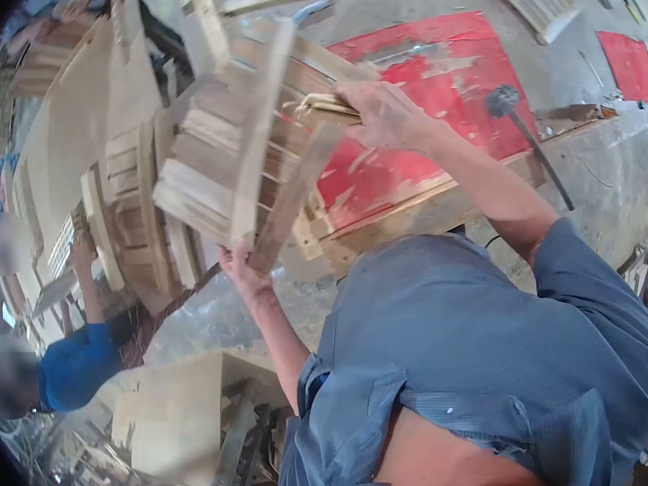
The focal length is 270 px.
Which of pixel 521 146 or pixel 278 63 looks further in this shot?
pixel 521 146

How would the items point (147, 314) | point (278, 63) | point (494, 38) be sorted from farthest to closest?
point (147, 314) → point (494, 38) → point (278, 63)

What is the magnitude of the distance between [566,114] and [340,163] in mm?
737

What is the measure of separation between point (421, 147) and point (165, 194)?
17.08 inches

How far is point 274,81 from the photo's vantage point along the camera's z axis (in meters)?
0.40

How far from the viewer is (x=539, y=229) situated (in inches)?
9.86

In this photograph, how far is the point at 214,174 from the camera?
0.42 meters

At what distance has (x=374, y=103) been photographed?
0.869 feet

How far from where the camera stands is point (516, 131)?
0.51 metres

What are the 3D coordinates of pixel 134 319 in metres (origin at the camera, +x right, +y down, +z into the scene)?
(-0.757, 0.299, 0.824)

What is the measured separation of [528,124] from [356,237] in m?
0.56

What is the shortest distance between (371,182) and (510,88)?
43.0 cm

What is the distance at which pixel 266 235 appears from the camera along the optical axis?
0.47 m

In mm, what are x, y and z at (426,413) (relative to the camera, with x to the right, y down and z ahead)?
(73, 129, 159)

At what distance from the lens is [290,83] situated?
404mm

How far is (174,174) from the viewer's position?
41.4cm

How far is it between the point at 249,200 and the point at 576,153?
0.85 metres

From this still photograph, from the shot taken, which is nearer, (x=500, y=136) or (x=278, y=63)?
(x=278, y=63)

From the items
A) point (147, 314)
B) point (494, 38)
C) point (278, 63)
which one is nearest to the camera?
point (278, 63)

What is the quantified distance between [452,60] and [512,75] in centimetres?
18.8

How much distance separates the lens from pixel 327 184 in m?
0.61

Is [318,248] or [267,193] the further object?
[318,248]

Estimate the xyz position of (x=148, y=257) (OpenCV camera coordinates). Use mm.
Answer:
(-464, 39, 591)
